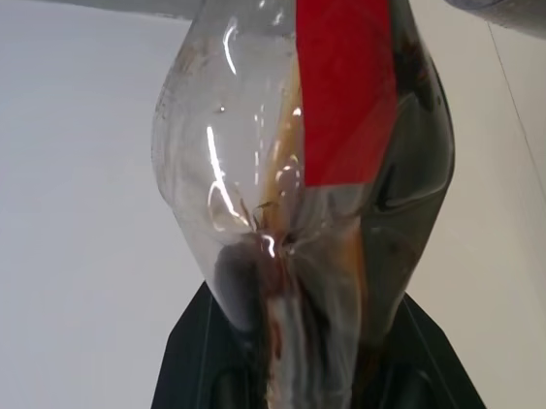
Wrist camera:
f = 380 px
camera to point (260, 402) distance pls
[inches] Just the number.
2.5

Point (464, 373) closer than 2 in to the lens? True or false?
false

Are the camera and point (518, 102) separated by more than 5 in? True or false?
true

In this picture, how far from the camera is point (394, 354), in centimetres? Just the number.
6.6

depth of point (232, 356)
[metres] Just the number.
0.063

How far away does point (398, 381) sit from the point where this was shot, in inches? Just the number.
2.6

